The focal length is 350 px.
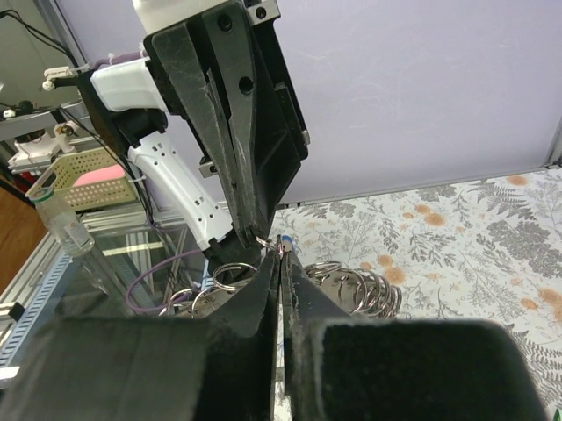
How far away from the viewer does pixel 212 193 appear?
0.883m

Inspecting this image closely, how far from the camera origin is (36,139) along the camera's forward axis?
49.12 inches

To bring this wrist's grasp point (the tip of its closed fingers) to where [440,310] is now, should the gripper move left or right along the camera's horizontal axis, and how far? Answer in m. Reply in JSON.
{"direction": "right", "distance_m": 0.256}

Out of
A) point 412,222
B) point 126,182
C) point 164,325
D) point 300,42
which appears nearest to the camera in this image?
point 164,325

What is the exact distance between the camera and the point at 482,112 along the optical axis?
0.766 m

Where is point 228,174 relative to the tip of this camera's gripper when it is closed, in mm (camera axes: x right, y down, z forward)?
(-28, -39, 29)

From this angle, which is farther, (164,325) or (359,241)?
(359,241)

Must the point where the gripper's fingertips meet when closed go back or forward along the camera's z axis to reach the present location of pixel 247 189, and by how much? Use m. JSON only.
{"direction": "forward", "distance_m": 0.026}

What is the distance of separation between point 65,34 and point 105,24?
75mm

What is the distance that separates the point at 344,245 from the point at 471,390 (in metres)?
0.684

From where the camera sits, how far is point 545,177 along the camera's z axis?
30.24 inches

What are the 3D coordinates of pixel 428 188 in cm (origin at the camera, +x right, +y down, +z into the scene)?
(33.7, -6.2, 80.3)

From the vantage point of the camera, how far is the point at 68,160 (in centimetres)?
111.3

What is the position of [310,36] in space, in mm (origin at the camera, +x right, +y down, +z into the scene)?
(51, -344, 658)

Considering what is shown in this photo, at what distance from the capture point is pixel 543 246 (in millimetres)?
623

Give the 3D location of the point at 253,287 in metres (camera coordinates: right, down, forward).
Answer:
(-0.009, 0.021, 0.101)

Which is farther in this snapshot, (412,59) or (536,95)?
(536,95)

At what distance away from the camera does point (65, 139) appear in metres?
1.254

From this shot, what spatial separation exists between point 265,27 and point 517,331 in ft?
1.813

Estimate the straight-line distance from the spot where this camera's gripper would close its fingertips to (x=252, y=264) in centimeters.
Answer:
43.4

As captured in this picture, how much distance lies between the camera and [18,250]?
6.529ft

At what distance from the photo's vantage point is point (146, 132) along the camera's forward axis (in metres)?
0.523

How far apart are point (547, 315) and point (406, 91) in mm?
489

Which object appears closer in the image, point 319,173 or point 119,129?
point 119,129

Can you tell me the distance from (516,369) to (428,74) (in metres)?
0.795

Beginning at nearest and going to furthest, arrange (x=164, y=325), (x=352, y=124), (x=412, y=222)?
1. (x=164, y=325)
2. (x=412, y=222)
3. (x=352, y=124)

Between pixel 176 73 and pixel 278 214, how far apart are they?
64.0cm
